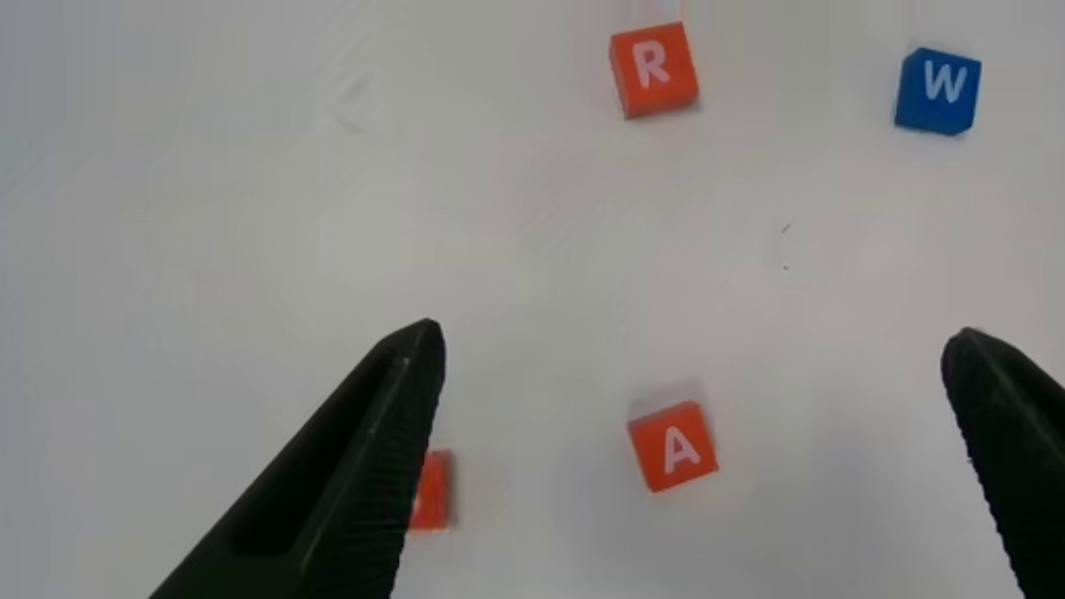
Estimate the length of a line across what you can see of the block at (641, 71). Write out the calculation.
Real span ≈ 3.1 cm
Endpoints: (614, 78), (691, 61)
Span in pixels = √((691 − 614)² + (78 − 61)²) = 79 px
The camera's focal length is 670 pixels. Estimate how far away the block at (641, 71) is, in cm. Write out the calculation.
Distance = focal length × real span ÷ span in pixels = 670 × 3.1 ÷ 79 = 26.3 cm
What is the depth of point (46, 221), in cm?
24.8
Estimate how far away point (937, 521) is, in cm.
31.0
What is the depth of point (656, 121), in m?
0.283
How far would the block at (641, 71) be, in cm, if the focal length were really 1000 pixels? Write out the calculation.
Distance = focal length × real span ÷ span in pixels = 1000 × 3.1 ÷ 79 = 39.2 cm
